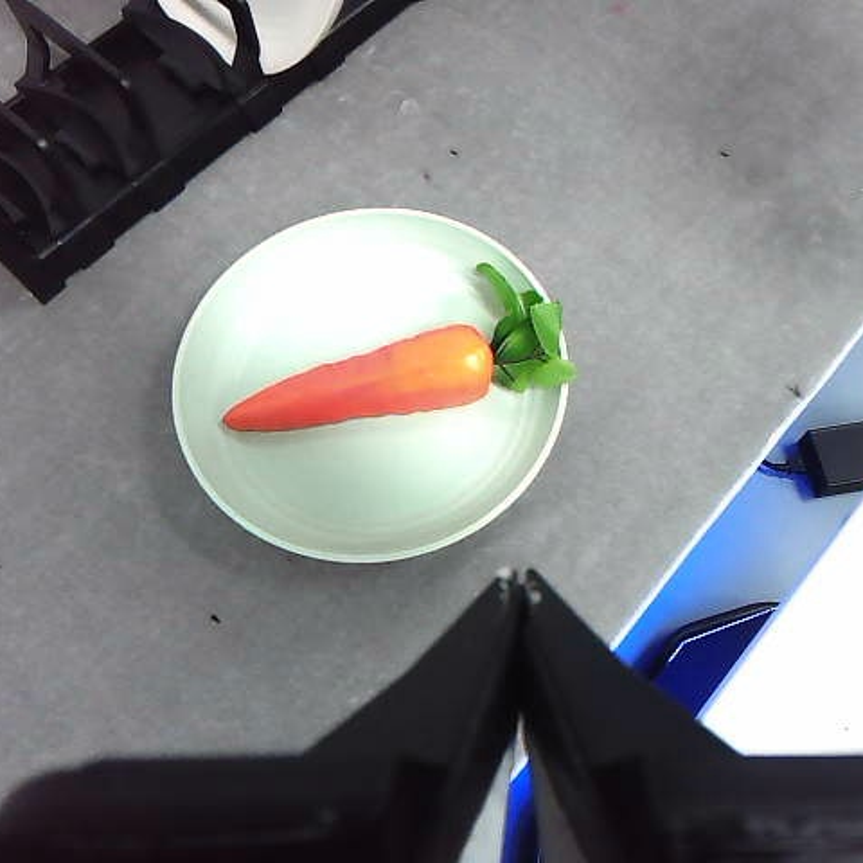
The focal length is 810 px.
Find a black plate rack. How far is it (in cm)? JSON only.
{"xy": [47, 171], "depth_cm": 45.8}
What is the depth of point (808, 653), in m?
0.370
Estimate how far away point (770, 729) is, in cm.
35.7
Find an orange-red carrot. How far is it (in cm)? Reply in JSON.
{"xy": [435, 369], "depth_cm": 41.2}
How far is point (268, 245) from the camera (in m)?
0.443
